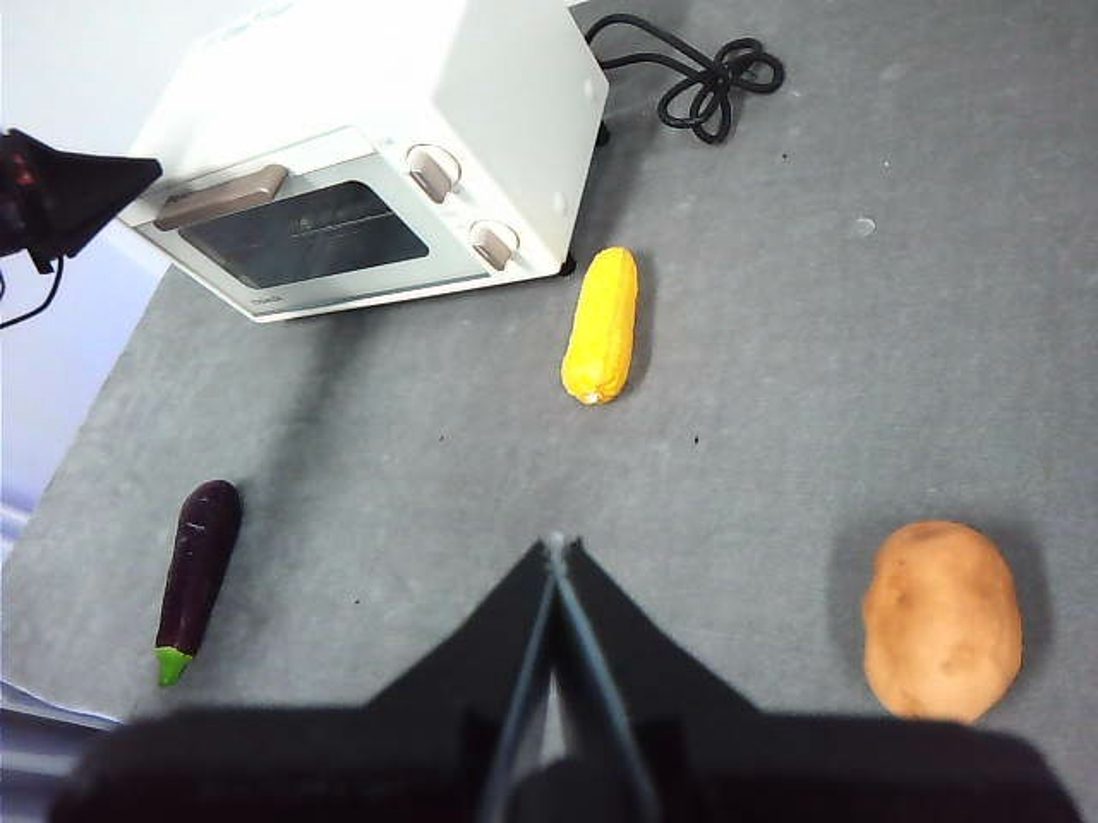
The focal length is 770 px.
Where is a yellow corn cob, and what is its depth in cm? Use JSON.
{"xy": [601, 324], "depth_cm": 53.2}
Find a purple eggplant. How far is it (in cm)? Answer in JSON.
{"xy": [198, 575], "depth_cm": 63.0}
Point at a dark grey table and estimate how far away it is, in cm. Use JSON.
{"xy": [755, 343], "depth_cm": 50.7}
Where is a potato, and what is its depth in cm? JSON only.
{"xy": [942, 623], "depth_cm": 32.5}
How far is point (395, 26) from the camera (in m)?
0.52
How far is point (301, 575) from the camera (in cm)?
61.0
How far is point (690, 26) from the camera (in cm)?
70.4
